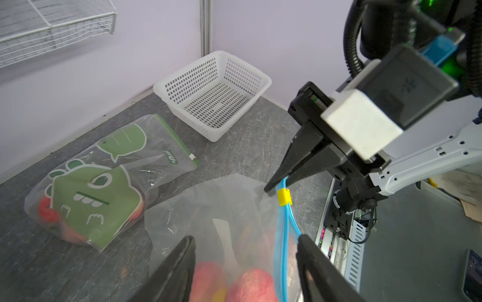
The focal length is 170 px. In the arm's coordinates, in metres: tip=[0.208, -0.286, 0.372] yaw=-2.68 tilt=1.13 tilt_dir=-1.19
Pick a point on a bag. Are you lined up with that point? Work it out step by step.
Bag: pixel (91, 198)
Spot straight below the gripper: (216, 277)
Gap right in the picture ≈ -0.265 m
Gap up in the picture ≈ 0.115 m
Picture right, in the arm's axes = (cos(yaw), sin(yaw)) = (cos(-2.68), sin(-2.68)) = (-0.895, -0.445)
Picture up, in the arm's axes = (-sin(yaw), cos(yaw)) = (0.445, -0.895)
Move = gap right * picture right + gap up * picture up = -0.265 * (-0.895, -0.445) + 0.115 * (0.445, -0.895) = (0.288, 0.015) m
Target = tip + move = (0.208, -0.286) + (0.288, 0.015) = (0.496, -0.271) m
Distance to move = sqrt(0.288^2 + 0.015^2) = 0.288 m
Lined up (within 0.02 m)? 0.288 >= 0.02, so no
